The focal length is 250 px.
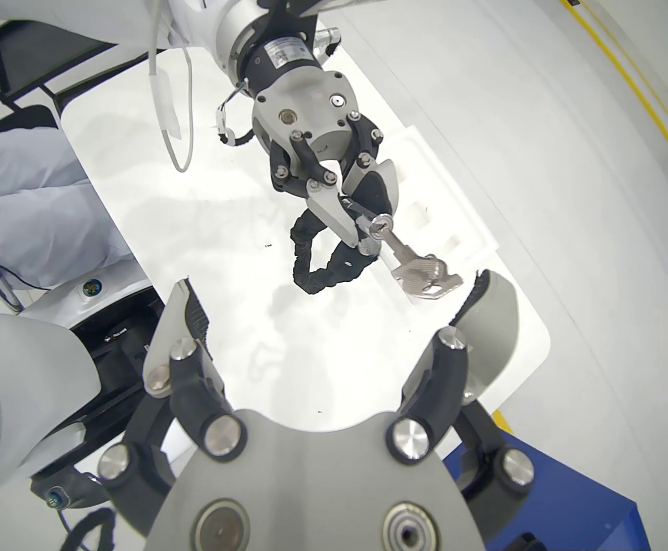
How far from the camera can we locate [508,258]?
1.20 metres

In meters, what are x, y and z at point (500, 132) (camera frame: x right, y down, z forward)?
(0.969, -0.722, 1.301)

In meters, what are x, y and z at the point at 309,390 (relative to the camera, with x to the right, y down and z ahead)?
(-0.027, 0.229, 0.448)

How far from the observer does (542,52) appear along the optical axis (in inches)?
56.10

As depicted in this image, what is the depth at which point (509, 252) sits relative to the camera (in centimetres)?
120.8

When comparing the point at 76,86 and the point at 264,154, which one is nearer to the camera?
the point at 264,154

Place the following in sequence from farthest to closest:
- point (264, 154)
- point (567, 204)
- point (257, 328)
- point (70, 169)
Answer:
point (567, 204) > point (70, 169) > point (264, 154) > point (257, 328)

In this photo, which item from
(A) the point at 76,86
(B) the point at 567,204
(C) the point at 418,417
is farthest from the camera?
(B) the point at 567,204

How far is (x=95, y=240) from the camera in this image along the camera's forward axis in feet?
1.83

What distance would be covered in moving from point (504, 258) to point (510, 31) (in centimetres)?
149.1

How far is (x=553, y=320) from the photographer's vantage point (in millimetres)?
1185

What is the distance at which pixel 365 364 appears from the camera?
0.47m

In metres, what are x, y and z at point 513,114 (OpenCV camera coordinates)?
(1.077, -0.848, 1.328)

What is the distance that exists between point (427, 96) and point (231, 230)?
1.36 metres

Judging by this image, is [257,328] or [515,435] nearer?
[257,328]

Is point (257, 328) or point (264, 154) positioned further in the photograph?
point (264, 154)

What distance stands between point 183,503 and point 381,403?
0.48 m

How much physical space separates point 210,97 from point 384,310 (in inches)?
21.88

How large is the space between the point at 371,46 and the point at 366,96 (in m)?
1.09

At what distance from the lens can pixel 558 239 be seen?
1.25 meters

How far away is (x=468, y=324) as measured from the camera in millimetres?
85

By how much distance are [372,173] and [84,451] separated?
985mm

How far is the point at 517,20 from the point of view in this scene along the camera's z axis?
143.5 cm
